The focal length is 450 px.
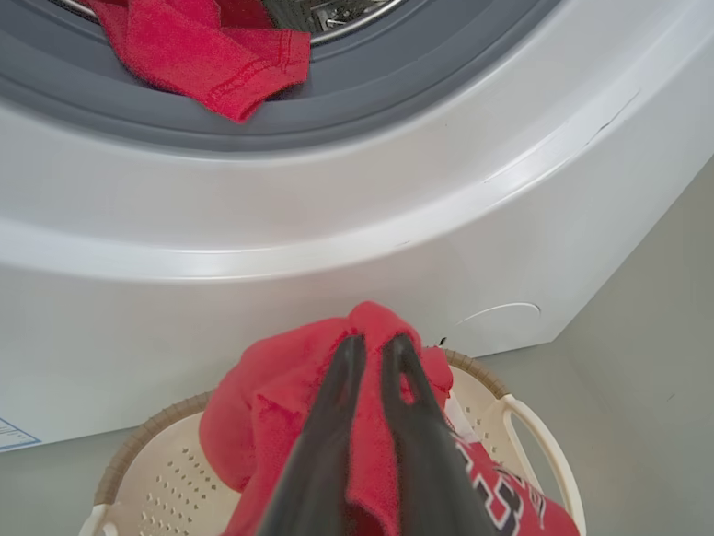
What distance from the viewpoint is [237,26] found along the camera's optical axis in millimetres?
233

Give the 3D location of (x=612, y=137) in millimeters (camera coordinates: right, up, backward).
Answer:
(148, 76, -253)

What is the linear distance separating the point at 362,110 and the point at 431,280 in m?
0.15

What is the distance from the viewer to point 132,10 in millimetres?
209

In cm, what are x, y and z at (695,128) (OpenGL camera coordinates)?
(20.8, 8.6, -26.2)

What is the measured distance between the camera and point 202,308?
0.29m

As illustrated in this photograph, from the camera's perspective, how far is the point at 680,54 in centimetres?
21.5

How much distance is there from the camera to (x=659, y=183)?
0.30m

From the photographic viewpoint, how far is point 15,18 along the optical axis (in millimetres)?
195

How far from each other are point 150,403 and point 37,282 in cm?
18.5

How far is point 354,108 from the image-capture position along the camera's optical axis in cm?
21.9

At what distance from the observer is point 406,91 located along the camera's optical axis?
218 millimetres

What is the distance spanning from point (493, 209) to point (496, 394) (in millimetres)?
137

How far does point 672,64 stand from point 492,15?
0.10m

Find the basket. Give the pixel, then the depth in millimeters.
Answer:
(148,441), 306 millimeters

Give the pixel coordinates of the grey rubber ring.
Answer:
(199, 130)

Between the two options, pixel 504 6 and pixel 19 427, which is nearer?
pixel 504 6

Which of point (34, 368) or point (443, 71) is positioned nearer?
point (443, 71)

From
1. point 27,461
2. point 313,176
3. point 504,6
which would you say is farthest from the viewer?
point 27,461
